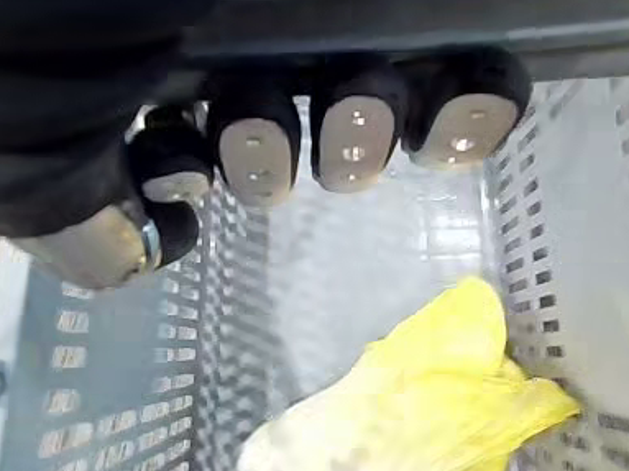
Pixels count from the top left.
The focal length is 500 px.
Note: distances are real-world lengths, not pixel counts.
What's the spatial distance between pixel (x=626, y=391) and pixel (x=352, y=263)?
=> about 7.4 inches
Find the distance between pixel (x=286, y=54) and the camera.
=> about 3.4 inches
Which is nearest the camera out of pixel (x=204, y=457) and pixel (x=626, y=391)?
=> pixel (x=626, y=391)
